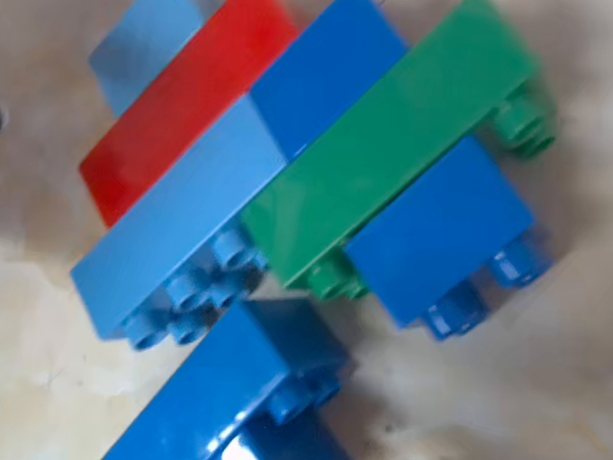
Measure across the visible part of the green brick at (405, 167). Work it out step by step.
True size ≈ 6.4 cm
Edges: (283, 283), (528, 51)
Size in pixels = √((528 - 283)² + (283 - 51)²) = 337 px
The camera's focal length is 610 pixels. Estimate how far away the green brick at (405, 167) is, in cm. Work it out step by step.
Distance from the camera = focal length × true size / size in pixels = 610 × 6.4 / 337 = 11.6 cm
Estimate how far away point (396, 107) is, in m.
0.121
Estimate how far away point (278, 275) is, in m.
0.129
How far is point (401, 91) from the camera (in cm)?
12.0
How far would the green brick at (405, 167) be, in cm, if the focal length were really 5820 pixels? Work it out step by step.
Distance from the camera = focal length × true size / size in pixels = 5820 × 6.4 / 337 = 110.5 cm
